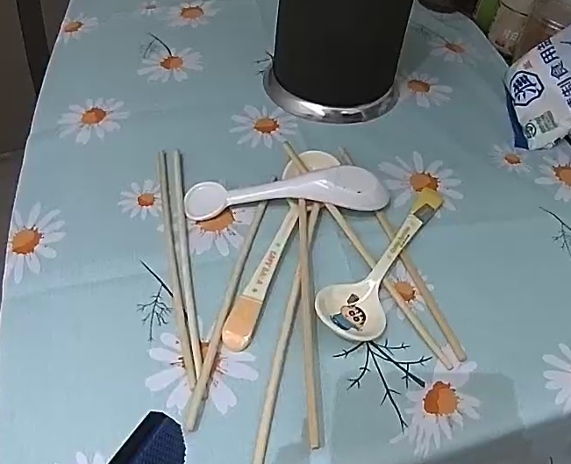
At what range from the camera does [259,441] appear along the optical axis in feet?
0.855

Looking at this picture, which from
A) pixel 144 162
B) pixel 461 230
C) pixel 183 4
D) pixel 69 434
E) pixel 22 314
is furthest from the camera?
pixel 183 4

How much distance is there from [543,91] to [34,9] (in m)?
1.410

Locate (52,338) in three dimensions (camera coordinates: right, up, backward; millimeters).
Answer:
(-142, -59, -298)

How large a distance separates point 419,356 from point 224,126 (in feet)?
0.783

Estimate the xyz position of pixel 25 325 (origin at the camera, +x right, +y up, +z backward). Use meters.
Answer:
(-0.162, -0.053, -0.303)

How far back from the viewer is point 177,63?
1.603 feet

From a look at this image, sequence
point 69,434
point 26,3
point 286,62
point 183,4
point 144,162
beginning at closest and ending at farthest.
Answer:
1. point 69,434
2. point 144,162
3. point 286,62
4. point 183,4
5. point 26,3

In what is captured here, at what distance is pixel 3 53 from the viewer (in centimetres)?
141.1

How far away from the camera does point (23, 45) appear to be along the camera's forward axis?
1408 mm

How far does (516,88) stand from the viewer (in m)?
0.456

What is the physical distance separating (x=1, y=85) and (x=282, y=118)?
1428 millimetres

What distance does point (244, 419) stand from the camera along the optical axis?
27.1 cm

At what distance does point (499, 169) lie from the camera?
1.350 feet

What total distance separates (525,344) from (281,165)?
0.700 feet

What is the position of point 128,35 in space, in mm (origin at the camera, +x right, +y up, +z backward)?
(-171, 203, -526)

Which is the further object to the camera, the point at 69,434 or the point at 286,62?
the point at 286,62

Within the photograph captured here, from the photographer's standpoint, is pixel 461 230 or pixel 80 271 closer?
pixel 80 271

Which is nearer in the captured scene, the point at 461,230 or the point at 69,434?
the point at 69,434

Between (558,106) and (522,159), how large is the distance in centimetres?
6.5

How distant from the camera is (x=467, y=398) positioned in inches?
11.01

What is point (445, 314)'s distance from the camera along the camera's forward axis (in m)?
0.318

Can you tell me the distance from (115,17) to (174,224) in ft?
1.069
